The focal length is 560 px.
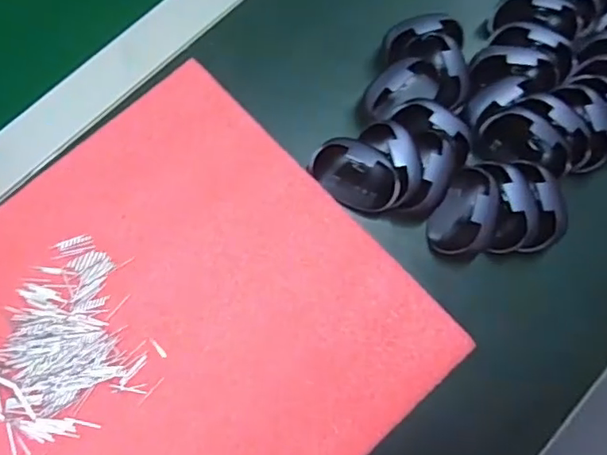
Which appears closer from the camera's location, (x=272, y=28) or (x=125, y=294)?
(x=125, y=294)

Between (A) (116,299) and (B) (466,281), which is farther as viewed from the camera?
(B) (466,281)

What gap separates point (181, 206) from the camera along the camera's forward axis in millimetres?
362

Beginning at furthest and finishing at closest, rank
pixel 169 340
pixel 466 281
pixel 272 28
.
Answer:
pixel 272 28, pixel 466 281, pixel 169 340

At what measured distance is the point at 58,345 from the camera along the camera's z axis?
324 millimetres

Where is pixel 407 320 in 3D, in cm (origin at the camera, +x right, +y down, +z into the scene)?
(6.1, 5.7, 36.7)

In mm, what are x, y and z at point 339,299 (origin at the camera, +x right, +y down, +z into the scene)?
(20, 45, 362)

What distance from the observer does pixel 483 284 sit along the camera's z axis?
1.269ft

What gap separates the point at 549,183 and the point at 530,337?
97mm

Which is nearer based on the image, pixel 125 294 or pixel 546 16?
pixel 125 294

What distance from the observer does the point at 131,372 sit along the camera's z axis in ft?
1.077

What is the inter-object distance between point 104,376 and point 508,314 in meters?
0.254

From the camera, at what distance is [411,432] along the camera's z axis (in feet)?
1.155

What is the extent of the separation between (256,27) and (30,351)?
282mm

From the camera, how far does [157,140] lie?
369 millimetres

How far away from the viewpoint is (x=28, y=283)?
33.1cm

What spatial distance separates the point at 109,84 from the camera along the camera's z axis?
0.381 m

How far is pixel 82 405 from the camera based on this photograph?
318mm

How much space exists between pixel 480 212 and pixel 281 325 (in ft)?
0.461

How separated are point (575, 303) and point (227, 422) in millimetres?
233

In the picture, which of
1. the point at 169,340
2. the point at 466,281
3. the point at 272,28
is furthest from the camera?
the point at 272,28

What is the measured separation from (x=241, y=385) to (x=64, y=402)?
0.105 m

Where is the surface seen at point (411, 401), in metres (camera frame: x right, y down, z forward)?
(0.060, 0.102, 0.353)
